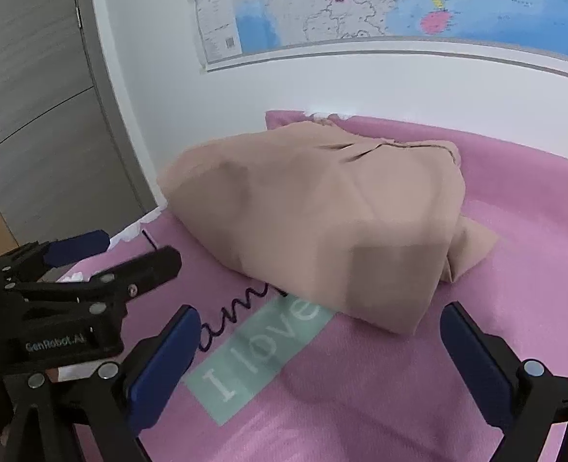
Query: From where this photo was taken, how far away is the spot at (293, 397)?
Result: Roughly 16.2 cm from the viewpoint.
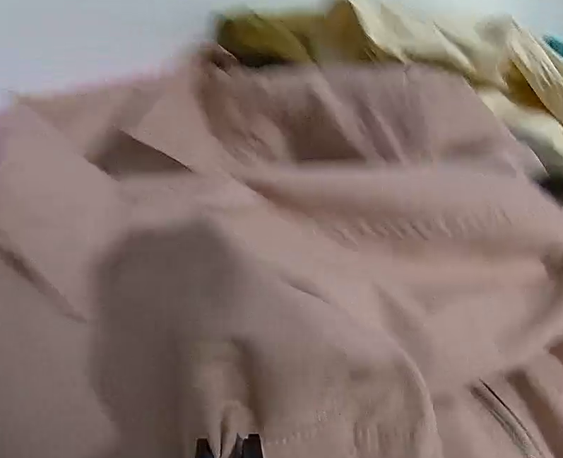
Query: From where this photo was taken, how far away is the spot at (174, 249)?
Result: Roughly 17.7 cm from the viewpoint.
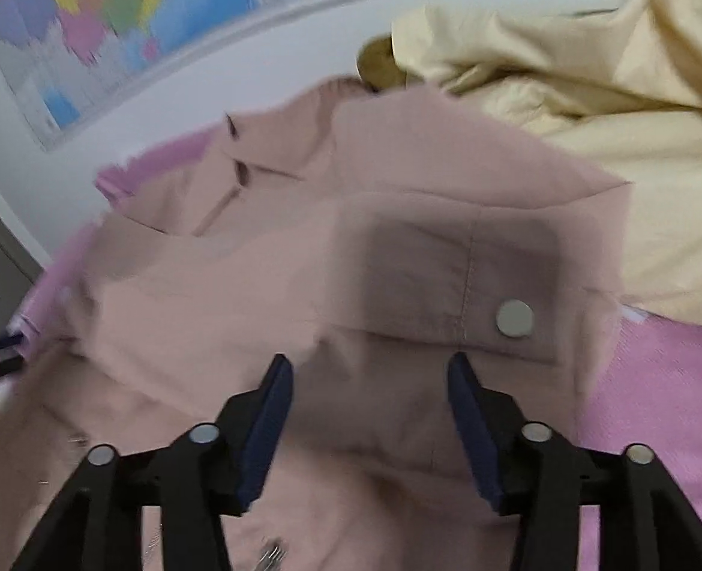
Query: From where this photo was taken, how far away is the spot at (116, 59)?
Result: Roughly 35.1 cm from the viewpoint.
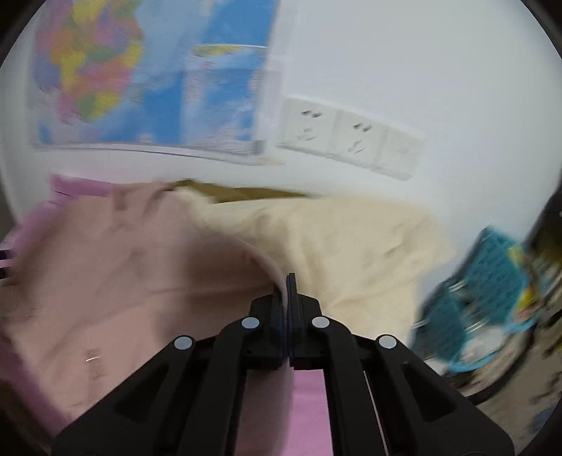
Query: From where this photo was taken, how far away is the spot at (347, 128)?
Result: Roughly 33.0 cm from the viewpoint.
